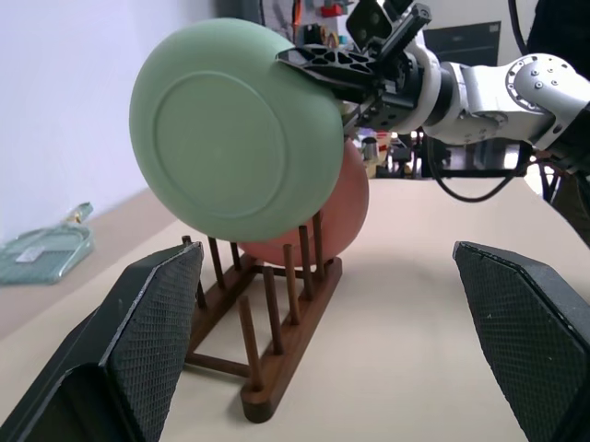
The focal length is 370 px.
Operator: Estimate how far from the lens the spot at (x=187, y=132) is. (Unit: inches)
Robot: Estimated at 10.8 inches.
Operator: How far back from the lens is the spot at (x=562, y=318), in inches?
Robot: The camera is 2.5 inches from the spot at (x=562, y=318).
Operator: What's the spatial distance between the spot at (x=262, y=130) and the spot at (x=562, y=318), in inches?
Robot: Straight line: 8.8 inches.
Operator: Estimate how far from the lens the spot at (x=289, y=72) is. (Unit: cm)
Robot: Roughly 24.9 centimeters.
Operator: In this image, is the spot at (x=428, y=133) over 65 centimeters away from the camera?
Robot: No
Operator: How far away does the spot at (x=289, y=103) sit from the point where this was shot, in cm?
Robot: It's 25.1 centimeters away.
